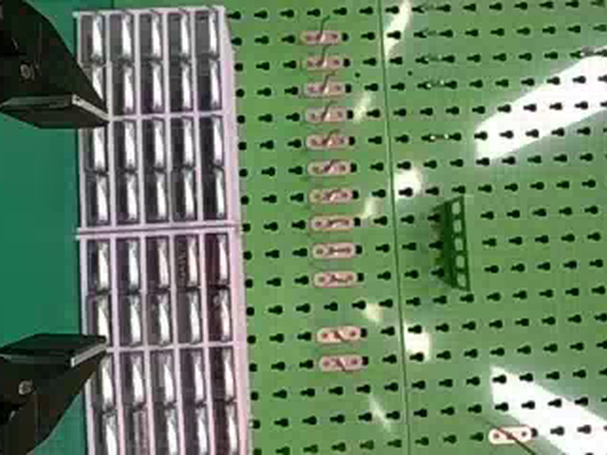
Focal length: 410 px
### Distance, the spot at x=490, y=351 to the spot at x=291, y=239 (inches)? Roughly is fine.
16

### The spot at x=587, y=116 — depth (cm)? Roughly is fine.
79

